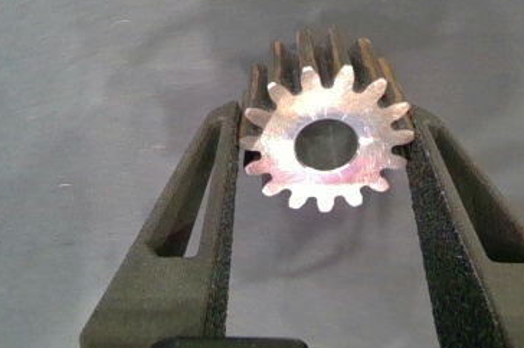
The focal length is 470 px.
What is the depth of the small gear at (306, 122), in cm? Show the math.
Physical size ~ 3.8 cm
Endpoints: (241, 128), (406, 113)
Size in the image = sqrt((406 - 241)**2 + (128 - 113)**2) = 166 px
Distance = focal length * physical size / size in the image = 470 * 3.8 / 166 = 10.8 cm
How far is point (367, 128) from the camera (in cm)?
10.8
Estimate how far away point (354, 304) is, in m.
0.207
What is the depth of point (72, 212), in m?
0.167
